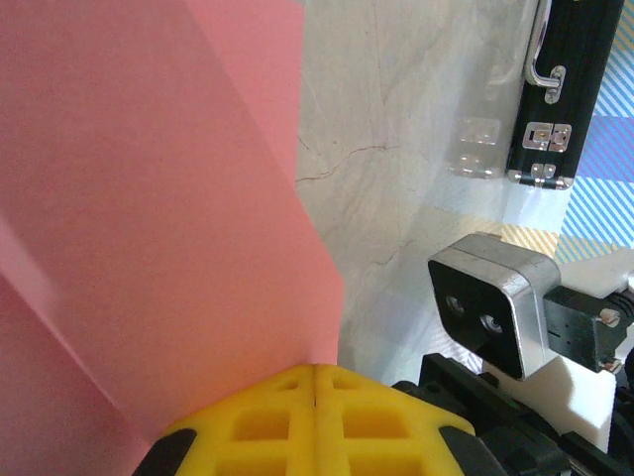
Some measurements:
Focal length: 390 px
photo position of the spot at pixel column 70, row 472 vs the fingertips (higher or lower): Lower.
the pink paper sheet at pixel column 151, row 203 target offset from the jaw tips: 2.4 cm to the left; 5.3 cm up; 1.6 cm back.
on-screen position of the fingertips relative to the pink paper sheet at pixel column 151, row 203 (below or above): Below.
